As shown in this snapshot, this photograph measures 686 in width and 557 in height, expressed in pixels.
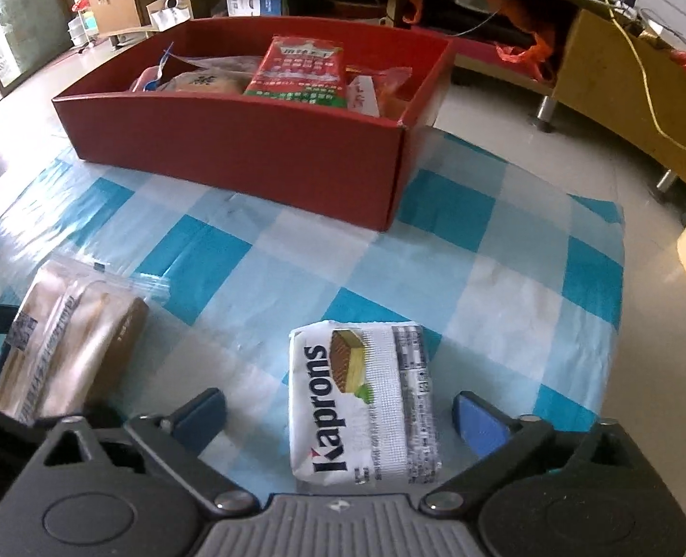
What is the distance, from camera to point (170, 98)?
0.556 feet

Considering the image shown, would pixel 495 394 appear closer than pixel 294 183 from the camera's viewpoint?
Yes

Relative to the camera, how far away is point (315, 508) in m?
0.051

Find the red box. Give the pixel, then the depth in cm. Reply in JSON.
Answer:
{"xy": [239, 141], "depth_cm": 18.2}

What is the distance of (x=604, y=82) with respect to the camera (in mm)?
508

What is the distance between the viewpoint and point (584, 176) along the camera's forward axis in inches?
26.13

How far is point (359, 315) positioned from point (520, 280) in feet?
0.311

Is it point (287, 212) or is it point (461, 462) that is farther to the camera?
point (287, 212)

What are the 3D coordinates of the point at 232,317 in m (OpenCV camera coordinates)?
(-0.055, 0.019, 0.171)

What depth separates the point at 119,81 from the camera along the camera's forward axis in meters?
0.250

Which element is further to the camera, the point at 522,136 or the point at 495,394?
the point at 522,136

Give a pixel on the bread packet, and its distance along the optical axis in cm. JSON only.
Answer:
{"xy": [71, 348], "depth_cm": 13.8}

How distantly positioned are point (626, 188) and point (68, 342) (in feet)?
3.328

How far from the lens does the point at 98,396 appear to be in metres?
0.136

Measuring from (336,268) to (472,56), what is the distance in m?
0.759

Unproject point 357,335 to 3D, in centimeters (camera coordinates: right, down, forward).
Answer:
(0.6, 2.4, 14.9)

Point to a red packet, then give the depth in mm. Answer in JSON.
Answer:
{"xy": [302, 73], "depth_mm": 200}

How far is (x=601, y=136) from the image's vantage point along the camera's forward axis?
77.1 cm

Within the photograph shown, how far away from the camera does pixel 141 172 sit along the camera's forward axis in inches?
9.25

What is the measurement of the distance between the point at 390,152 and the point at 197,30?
31.2 centimetres
